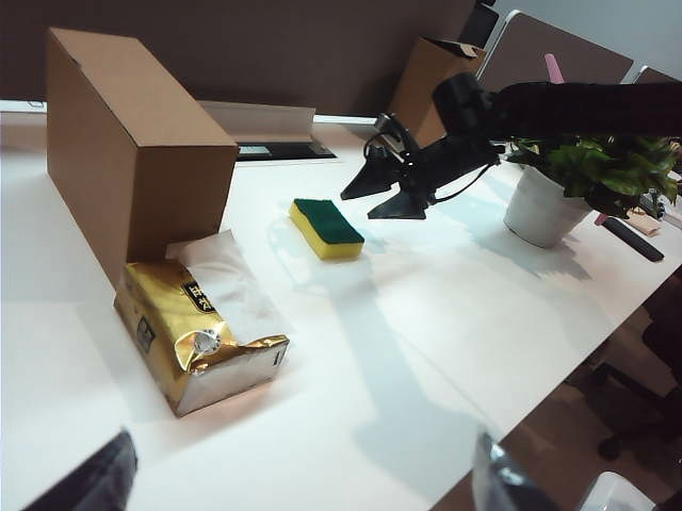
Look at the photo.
How far is the tissue pack at (197, 334) from where the picture was taken in m? Number only.
Answer: 0.400
how far is it the sponge at (326, 227) to the potted plant at (564, 182)
(Unit: m) Number only.
Answer: 0.464
Where along the depth axis is the sponge at (326, 227), counting from the camera in m? Number only.
Answer: 0.675
Not the pixel distance, the real one: how far is the tissue pack at (197, 334) from the spot at pixel (570, 325) in m? Number only.
Answer: 0.610
Can you tell me which is farther away, the potted plant at (564, 182) or the spot at pixel (415, 181)?
Answer: potted plant at (564, 182)
